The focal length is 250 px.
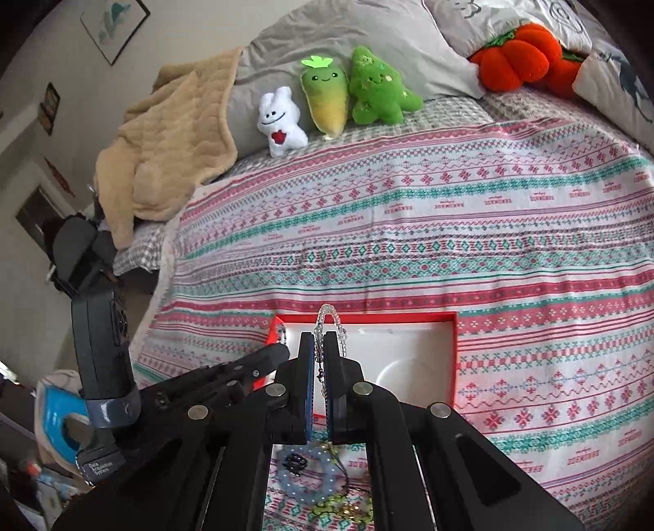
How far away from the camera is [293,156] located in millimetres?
545

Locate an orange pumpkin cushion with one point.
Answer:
[519,57]

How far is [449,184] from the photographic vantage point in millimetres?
303

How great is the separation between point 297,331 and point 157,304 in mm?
546

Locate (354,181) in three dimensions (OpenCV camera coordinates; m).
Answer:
(0.054, -0.151, 0.380)

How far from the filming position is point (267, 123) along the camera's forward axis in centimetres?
54.9

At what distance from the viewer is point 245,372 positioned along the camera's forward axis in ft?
0.485

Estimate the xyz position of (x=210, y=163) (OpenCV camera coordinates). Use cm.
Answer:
(-35.6, -36.5, 70.1)

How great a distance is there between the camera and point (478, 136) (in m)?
0.295

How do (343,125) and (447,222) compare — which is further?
(343,125)

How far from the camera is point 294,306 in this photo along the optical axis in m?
0.315

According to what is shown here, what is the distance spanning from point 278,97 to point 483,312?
641mm

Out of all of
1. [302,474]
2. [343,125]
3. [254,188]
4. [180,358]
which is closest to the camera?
[302,474]

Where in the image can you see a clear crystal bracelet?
(327,312)

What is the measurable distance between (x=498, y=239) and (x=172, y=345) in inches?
20.30

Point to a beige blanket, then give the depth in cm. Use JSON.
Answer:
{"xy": [164, 155], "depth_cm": 74.8}

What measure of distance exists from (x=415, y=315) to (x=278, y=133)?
1.860ft

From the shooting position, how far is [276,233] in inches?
16.90

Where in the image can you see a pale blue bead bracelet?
[304,475]

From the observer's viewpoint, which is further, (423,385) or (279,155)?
(279,155)

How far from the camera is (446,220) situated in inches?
11.20
